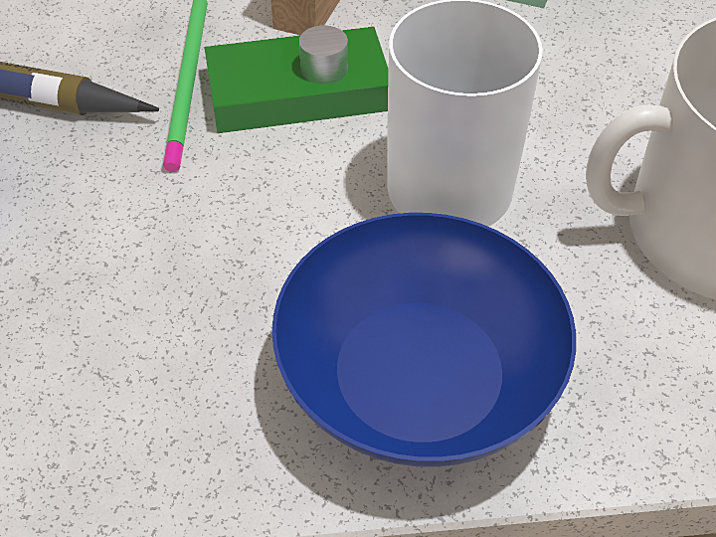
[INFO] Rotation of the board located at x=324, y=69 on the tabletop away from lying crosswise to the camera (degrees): 11 degrees
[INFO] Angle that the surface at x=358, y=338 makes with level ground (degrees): 0 degrees
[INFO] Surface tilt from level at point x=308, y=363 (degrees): 46 degrees
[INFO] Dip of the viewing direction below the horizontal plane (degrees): 51 degrees
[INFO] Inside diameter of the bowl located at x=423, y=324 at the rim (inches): 4 inches
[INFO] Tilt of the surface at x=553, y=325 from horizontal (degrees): 61 degrees
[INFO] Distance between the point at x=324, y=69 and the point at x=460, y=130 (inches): 4 inches
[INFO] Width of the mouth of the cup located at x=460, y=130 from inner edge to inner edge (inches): 2 inches
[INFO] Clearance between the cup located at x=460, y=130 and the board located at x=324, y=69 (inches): 1 inch
